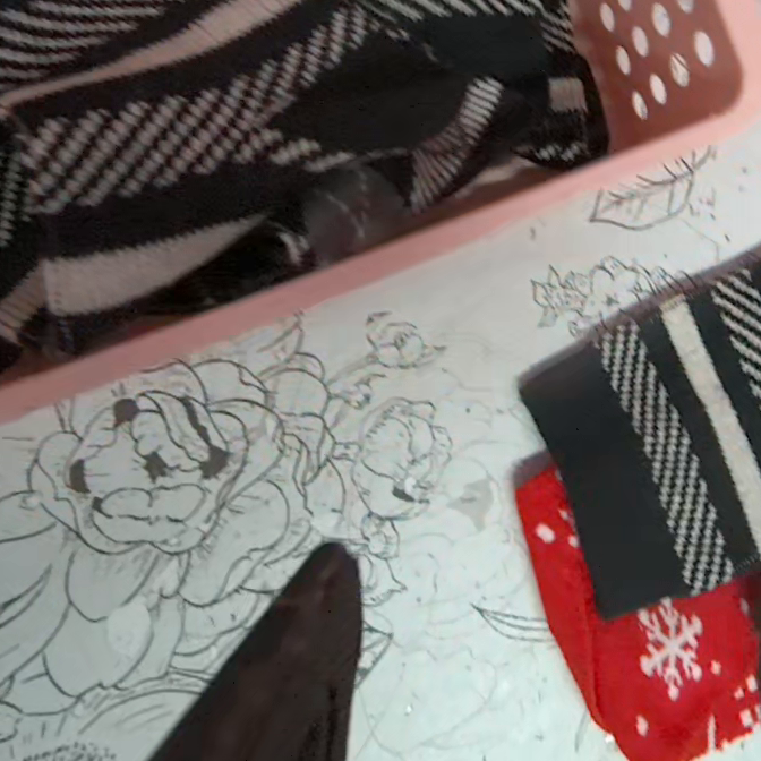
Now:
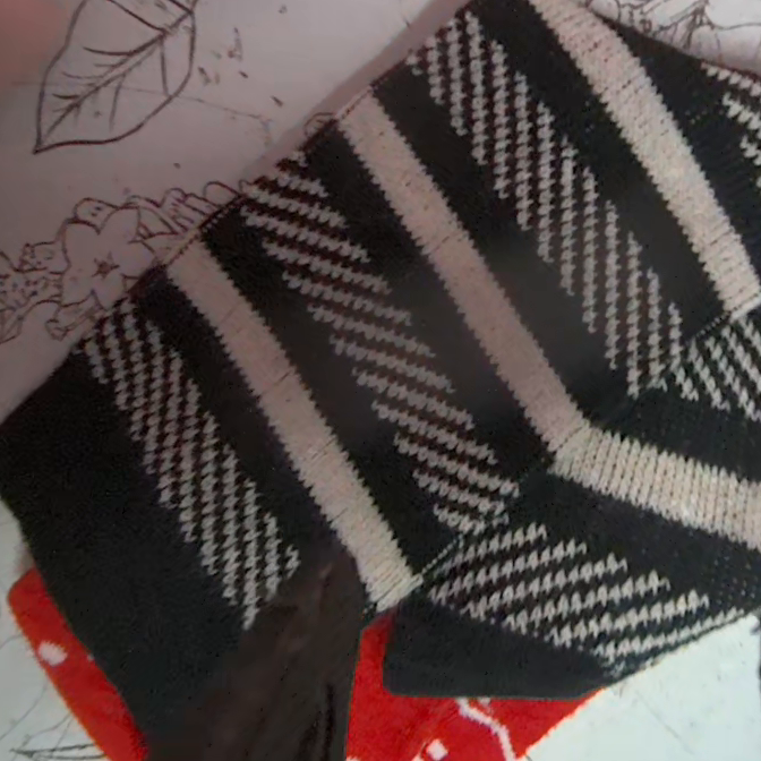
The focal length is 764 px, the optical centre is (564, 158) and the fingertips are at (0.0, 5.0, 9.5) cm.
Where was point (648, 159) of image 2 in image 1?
out of view
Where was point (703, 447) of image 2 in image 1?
out of view
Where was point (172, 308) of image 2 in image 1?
[658, 338]
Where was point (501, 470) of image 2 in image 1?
out of view
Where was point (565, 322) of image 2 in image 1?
out of view
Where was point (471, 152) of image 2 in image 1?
out of view
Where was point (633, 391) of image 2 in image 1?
out of view
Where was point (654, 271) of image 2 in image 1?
out of view
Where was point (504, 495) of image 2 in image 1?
out of view
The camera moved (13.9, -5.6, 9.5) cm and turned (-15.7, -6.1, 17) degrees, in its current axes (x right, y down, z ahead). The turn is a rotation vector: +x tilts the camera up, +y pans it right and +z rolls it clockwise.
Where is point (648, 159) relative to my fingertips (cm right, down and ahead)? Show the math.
In image 1: out of view, so can't triangulate
Depth by eye ≈ 14.8 cm
Right of the camera = (x − centre x) × depth / focal length = (648 − 564) × 14.8 / 764 = 1.6 cm
Down from the camera = (y − centre y) × depth / focal length = (159 − 158) × 14.8 / 764 = 0.0 cm
Offset = (right, down, depth) − fingertips = (1.6, 0.0, 14.8) − (0.0, 5.0, 9.5) = (1.6, -5.0, 5.3) cm
Between the fingers? no
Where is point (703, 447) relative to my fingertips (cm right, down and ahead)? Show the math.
In image 1: out of view, so can't triangulate
Depth by eye ≈ 14.7 cm
Right of the camera ≈ 2.7 cm
Down from the camera ≈ 5.2 cm
Offset = (right, down, depth) − fingertips = (2.7, 5.2, 14.7) − (0.0, 5.0, 9.5) = (2.7, 0.2, 5.2) cm
Between the fingers? no
